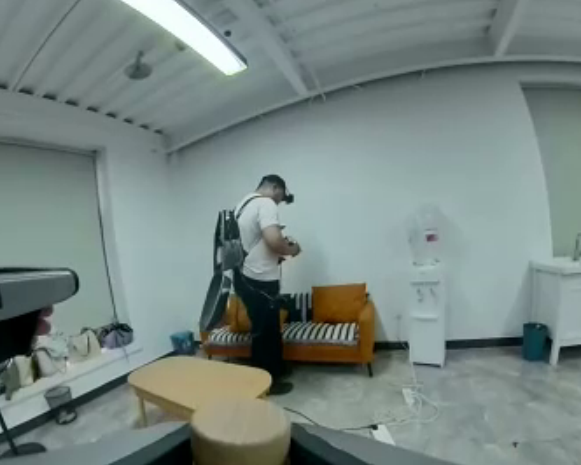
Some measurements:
i need the depth for the spot at pixel (310, 249)
Report lengths in feet. Tell me briefly. -> Approximately 9.3 ft.
When you look at this picture and think about how far things are from the camera, which would you say is nearer, the spot at pixel (53, 371) or the spot at pixel (382, 294)? Tell me briefly. -> Looks like the spot at pixel (53, 371).
Give the depth of the spot at pixel (125, 175) relative to the camera. Report lengths in feet. Tell me briefly. -> Roughly 8.9 ft.
How far from the camera would you say the spot at pixel (303, 394) is, in feet? Tell me briefly. -> It's roughly 6.0 ft from the lens.
How far is the spot at pixel (447, 320) from me, looking through this camera, in feet? Tell me briefly. -> Looks like 7.8 ft.
